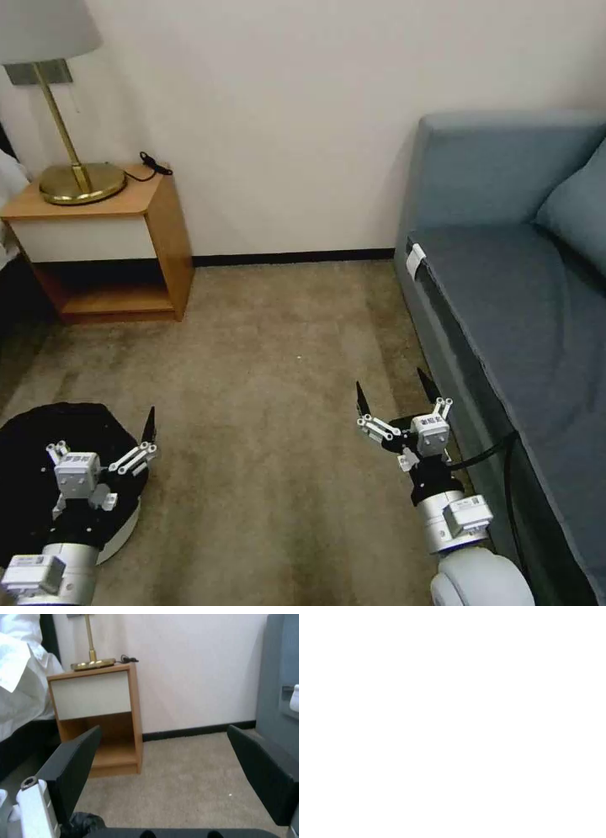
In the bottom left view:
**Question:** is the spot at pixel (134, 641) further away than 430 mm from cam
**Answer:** Yes.

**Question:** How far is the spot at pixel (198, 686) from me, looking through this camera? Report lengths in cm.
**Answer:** Its depth is about 103.1 cm.

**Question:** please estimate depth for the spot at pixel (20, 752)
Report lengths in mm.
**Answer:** Approximately 616 mm.

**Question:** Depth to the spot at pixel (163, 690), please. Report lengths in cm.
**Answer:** It's roughly 103.9 cm from the lens.

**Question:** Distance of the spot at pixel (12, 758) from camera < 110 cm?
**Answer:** Yes.

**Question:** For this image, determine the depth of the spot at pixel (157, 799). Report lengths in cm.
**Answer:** The depth is 67.8 cm.

